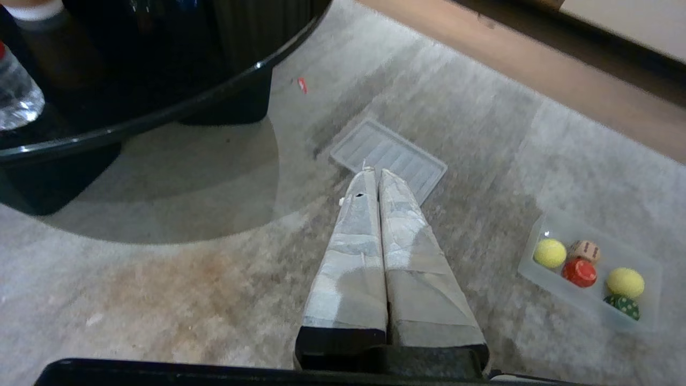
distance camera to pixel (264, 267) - 72.9cm
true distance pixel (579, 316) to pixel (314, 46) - 105.4cm
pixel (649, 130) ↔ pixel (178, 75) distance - 141.1cm
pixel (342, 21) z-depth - 125.2cm
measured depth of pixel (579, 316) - 75.2cm
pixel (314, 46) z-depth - 114.4cm
